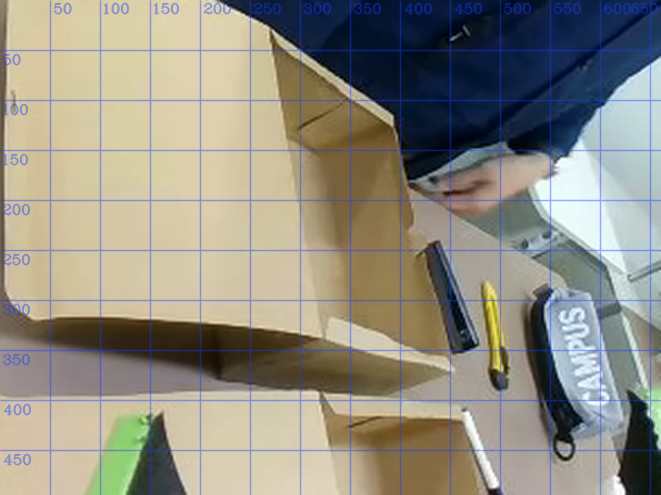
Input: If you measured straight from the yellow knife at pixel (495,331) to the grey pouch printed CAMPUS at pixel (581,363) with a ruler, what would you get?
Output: My estimate is 0.185 metres.
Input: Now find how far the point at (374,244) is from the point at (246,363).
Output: I get 0.209 metres.
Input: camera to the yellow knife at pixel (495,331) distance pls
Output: Roughly 0.940 metres.
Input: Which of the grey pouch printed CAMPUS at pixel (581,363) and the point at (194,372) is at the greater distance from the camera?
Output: Looks like the grey pouch printed CAMPUS at pixel (581,363).
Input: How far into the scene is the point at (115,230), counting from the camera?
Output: Roughly 0.420 metres from the viewpoint.
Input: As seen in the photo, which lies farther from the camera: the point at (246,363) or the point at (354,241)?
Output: The farther one is the point at (354,241).
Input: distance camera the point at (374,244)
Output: The depth is 0.700 metres.
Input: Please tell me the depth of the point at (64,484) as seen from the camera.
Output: Approximately 0.345 metres.
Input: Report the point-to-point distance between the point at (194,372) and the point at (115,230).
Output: It's about 0.127 metres.
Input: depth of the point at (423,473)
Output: Approximately 0.619 metres.
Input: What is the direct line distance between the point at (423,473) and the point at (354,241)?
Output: Close to 0.210 metres.
